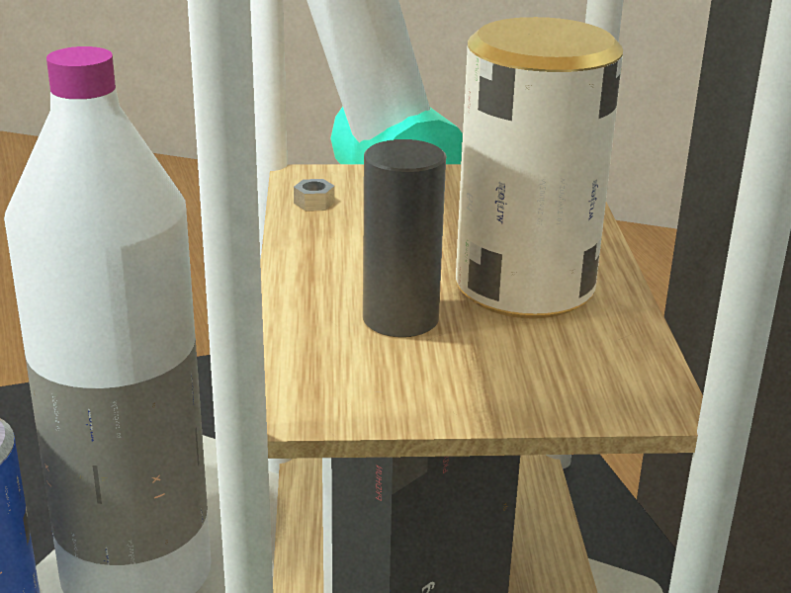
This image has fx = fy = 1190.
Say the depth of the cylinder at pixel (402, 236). 49.8 cm.
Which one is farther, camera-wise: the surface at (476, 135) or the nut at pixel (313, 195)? The nut at pixel (313, 195).
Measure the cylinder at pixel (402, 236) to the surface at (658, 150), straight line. 238.5 cm.
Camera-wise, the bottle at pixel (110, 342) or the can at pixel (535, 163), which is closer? The can.
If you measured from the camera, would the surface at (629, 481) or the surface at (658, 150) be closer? The surface at (629, 481).
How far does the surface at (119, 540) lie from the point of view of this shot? 63.9 cm.
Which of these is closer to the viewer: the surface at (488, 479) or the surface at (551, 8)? The surface at (488, 479).
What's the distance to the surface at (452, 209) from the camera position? 64.2 cm.
